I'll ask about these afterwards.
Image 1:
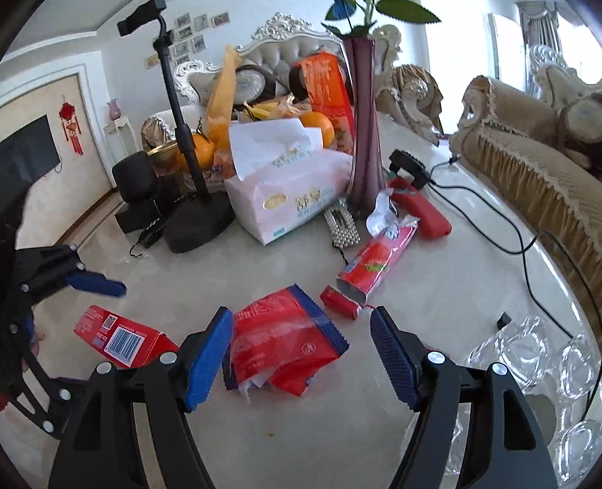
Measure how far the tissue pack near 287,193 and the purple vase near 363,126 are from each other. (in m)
0.103
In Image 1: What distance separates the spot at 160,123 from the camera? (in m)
1.067
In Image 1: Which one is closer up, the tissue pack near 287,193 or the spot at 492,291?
spot at 492,291
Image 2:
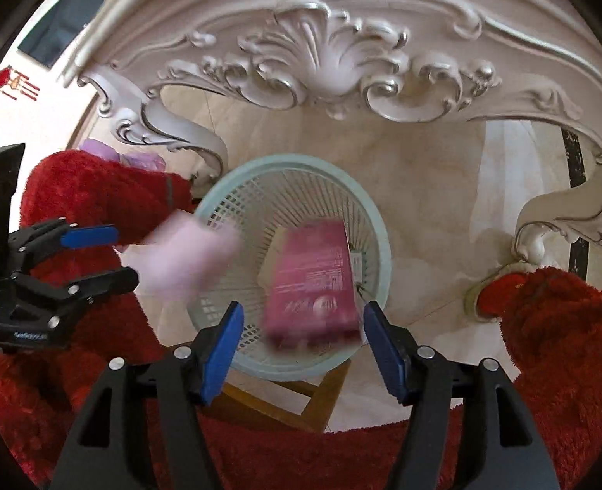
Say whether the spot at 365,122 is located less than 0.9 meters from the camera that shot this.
Yes.
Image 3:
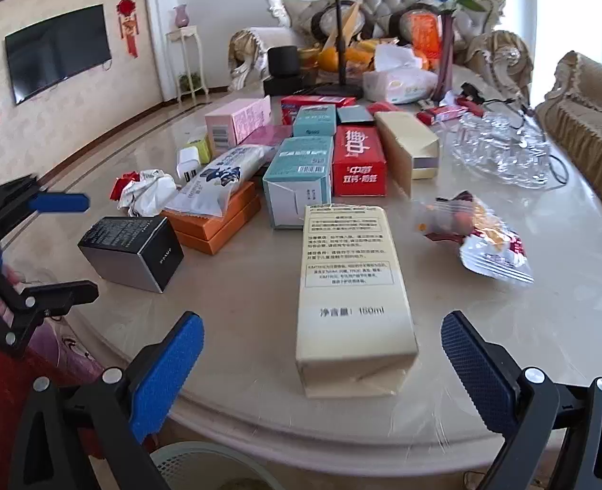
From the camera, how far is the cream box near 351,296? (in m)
0.119
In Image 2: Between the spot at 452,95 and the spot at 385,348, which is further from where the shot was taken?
spot at 452,95
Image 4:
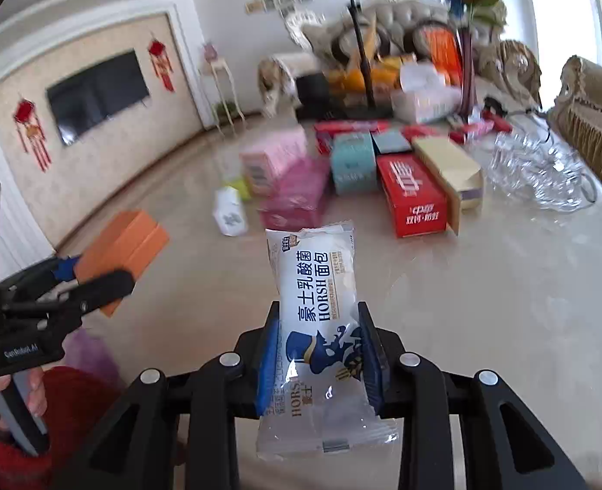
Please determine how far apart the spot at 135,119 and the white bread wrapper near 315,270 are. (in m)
3.355
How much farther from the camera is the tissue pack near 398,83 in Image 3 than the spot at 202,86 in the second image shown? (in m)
0.253
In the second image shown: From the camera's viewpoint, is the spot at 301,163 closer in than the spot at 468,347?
Yes.
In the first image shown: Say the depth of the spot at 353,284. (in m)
0.168
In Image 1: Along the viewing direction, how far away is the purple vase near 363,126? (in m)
0.213
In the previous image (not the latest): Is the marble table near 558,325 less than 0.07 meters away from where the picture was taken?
No.
